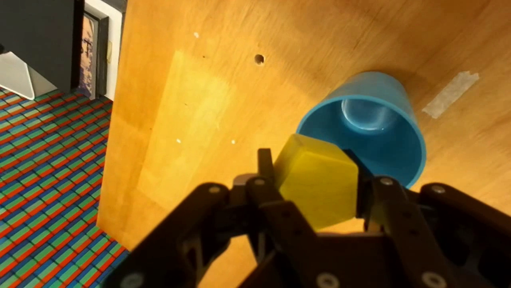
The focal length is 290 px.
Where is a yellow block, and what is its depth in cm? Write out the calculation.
Pixel: (321, 190)
Opposite edges: (285, 144), (354, 217)
Size in the image = √((354 − 285)² + (217 − 144)²) = 100 px
Actual size ≈ 4.7 cm
Depth = focal length × actual size / size in the image = 290 × 4.7 / 100 = 13.6 cm
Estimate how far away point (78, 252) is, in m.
0.833
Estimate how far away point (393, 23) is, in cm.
21.7
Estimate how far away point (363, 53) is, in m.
0.237
